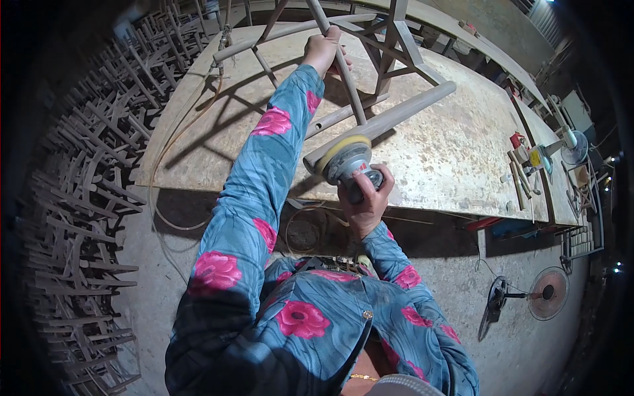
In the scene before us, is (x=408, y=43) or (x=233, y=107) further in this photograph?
(x=233, y=107)

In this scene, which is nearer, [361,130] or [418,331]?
[418,331]

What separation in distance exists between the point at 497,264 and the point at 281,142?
2131 mm

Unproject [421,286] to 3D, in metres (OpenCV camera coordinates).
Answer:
(0.206, 0.161, 0.333)

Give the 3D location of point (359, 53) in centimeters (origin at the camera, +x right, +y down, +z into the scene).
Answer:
(23.0, -78.8, 84.3)

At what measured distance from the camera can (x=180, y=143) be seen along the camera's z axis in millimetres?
649

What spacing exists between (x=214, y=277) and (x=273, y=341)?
0.077 m

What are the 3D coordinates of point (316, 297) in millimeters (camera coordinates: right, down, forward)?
(1, 114, 228)

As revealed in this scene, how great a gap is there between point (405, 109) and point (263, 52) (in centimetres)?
84.4

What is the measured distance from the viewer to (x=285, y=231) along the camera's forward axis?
4.014 feet

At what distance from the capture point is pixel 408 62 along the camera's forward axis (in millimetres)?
493

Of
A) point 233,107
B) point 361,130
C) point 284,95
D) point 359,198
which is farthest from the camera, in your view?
point 233,107

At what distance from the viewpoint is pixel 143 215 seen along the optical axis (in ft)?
4.046

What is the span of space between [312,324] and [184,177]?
2.171 ft

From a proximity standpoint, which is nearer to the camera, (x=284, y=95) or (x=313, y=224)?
(x=284, y=95)

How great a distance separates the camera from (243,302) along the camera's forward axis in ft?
0.530

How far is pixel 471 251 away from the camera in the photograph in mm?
1334

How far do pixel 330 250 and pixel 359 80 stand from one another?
1016mm

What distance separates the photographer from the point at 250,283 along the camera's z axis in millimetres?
178

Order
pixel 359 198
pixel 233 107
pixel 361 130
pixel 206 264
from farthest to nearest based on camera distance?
pixel 233 107 > pixel 361 130 > pixel 359 198 > pixel 206 264

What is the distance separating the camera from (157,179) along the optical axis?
0.597 metres

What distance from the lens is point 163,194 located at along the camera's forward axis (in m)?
1.282

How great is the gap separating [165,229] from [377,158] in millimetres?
1515
